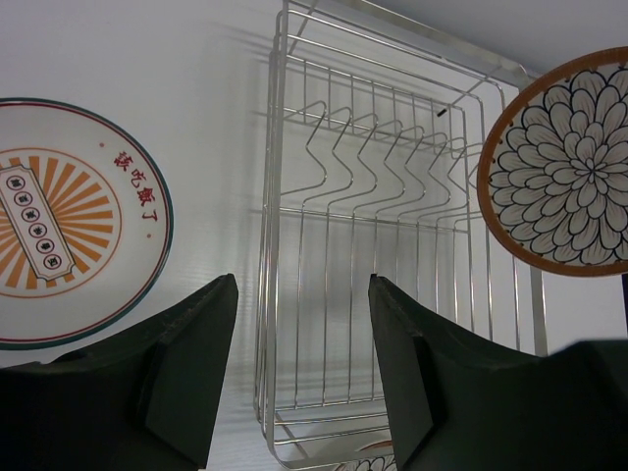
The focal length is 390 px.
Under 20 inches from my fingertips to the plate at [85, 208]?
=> Yes.
